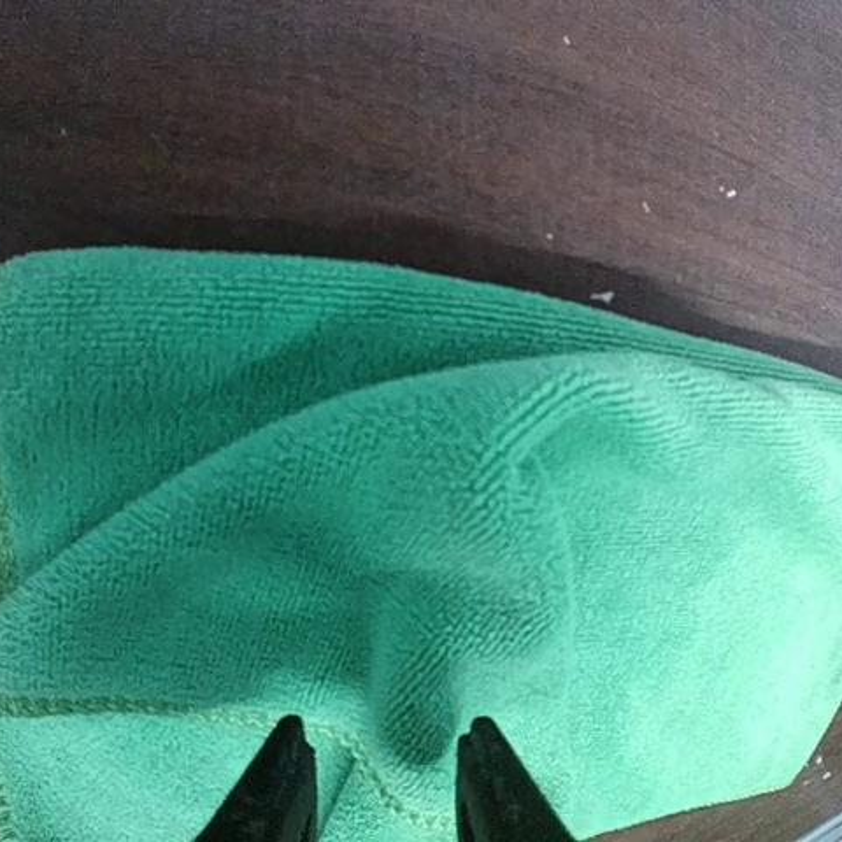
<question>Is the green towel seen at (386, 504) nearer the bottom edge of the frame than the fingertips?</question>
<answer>No.</answer>
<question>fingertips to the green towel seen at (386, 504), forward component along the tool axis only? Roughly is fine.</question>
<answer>About 1cm, forward only.</answer>
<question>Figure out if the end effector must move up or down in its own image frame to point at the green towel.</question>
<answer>Needs to go up.</answer>
